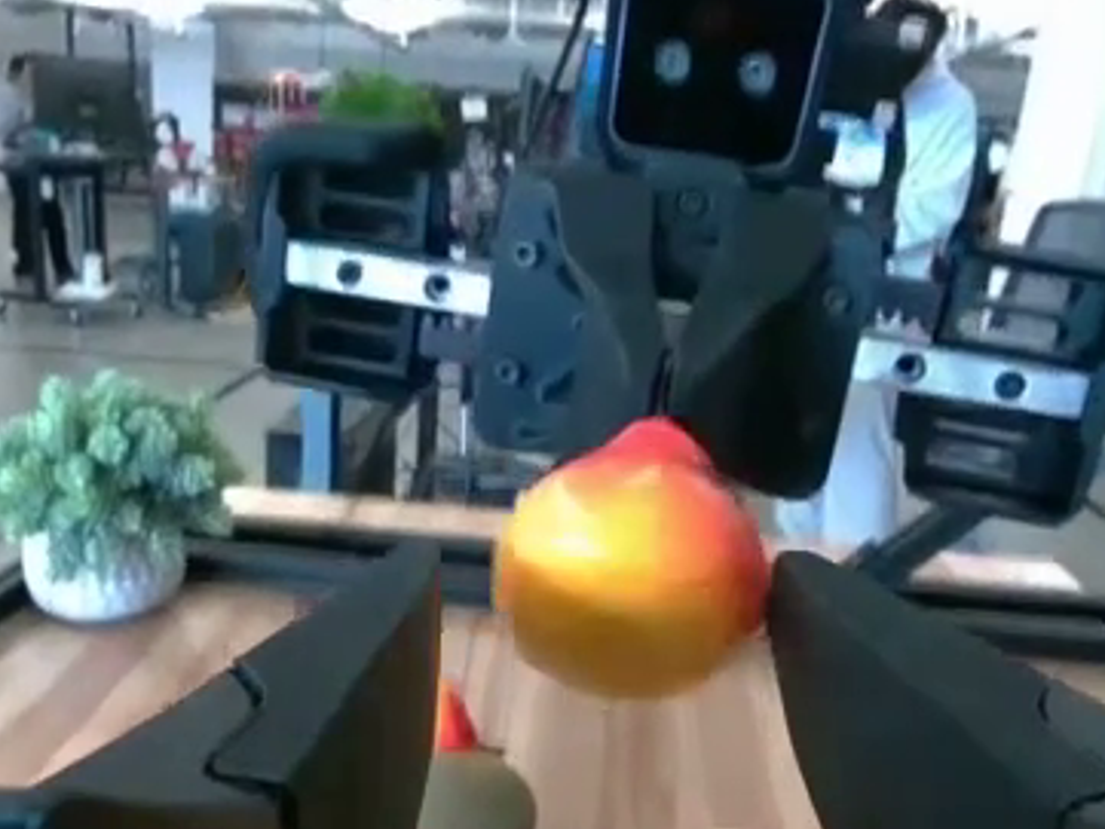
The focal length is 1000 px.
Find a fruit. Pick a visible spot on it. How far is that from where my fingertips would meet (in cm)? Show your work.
Where the fingertips would meet: at (612, 608), depth ≈ 11.0 cm
Fruit: at (629, 579), depth ≈ 11.0 cm
Ahead = object depth − fingertip depth = 11.0 − 11.0 = 0.0 cm
Right of the fingertips ≈ 0.2 cm
Down from the fingertips ≈ -0.3 cm
Total distance = √(ahead² + right² + down²) = √(0.0² + 0.2² + (-0.3)²) = 0.4 cm
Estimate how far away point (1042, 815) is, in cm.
6.1
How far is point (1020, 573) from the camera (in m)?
0.73
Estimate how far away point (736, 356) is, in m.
0.17
